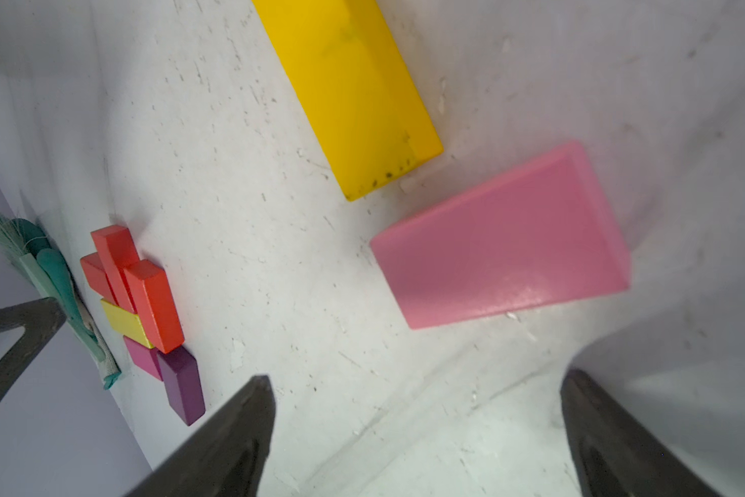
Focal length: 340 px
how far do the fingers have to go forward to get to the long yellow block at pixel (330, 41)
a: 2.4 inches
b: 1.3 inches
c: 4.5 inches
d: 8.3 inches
b
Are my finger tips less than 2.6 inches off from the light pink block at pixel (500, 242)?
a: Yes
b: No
a
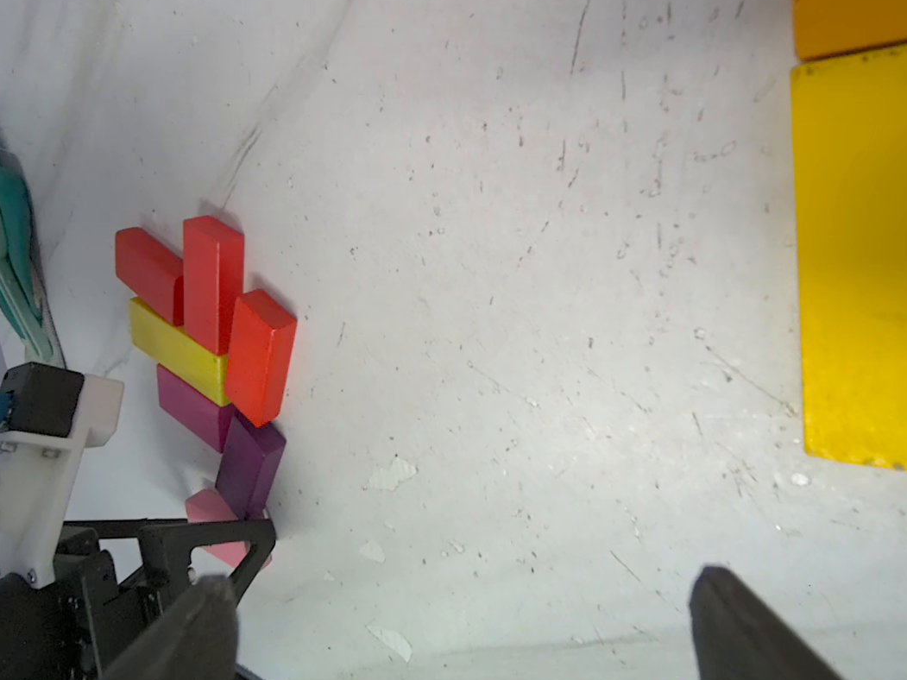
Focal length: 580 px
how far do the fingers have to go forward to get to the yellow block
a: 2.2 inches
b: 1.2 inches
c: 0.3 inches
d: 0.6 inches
a
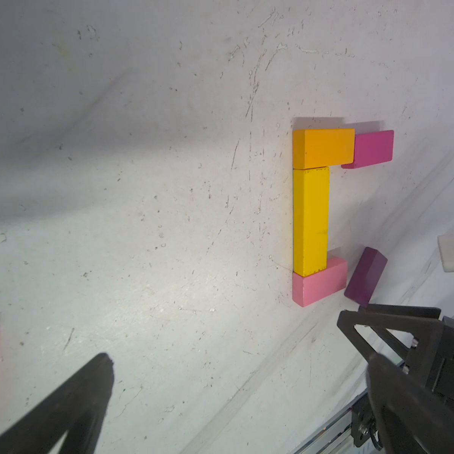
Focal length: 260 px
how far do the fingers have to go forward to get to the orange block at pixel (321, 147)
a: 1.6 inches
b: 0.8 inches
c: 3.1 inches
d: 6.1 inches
d
